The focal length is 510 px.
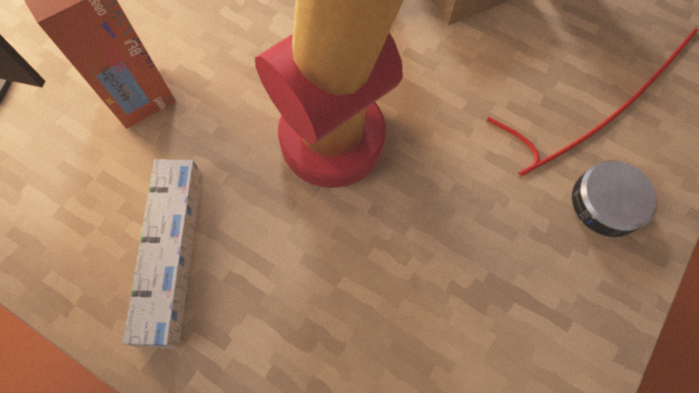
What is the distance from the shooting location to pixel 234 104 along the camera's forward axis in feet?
2.131

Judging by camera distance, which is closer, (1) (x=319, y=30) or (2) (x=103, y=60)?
(1) (x=319, y=30)

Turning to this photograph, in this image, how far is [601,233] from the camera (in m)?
0.584

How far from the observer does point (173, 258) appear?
21.15 inches

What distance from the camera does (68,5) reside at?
1.508 feet

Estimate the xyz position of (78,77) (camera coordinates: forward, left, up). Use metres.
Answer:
(0.662, 0.350, 0.154)

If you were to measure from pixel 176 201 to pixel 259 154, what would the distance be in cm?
11.7

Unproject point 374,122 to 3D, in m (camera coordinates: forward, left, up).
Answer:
(0.602, -0.029, 0.087)

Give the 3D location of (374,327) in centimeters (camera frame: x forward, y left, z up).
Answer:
(55.3, -2.7, -14.1)

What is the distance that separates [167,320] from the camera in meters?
0.515

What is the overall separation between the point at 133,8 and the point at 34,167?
0.829ft

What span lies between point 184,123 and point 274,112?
0.113 meters

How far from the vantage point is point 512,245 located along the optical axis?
587mm

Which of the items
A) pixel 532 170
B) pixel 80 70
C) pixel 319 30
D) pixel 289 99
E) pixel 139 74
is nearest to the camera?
pixel 319 30

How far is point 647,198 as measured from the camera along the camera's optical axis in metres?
0.571

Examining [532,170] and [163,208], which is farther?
[532,170]

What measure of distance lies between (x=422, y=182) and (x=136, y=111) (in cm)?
35.5

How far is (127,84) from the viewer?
0.576 meters

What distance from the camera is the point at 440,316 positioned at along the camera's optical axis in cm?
55.8

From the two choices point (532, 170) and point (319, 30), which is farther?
point (532, 170)

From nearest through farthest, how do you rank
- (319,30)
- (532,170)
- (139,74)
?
(319,30) < (139,74) < (532,170)

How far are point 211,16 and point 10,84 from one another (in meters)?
0.269

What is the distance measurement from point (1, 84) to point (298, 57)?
1.488ft
